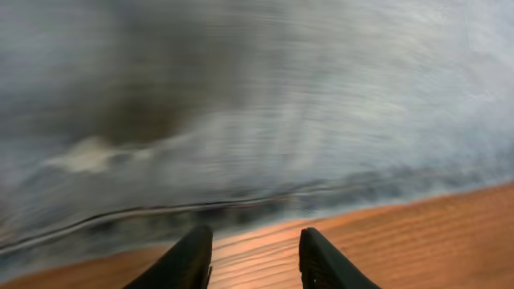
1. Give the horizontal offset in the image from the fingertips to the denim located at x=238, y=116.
0.4 inches left
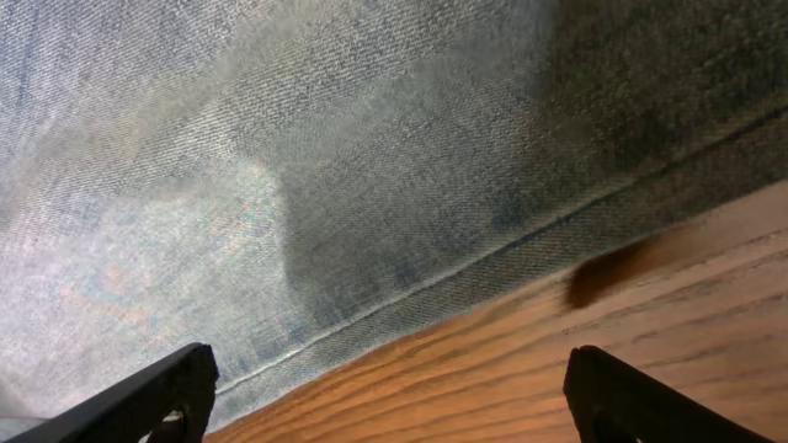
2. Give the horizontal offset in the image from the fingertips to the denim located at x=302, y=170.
0.9 inches left
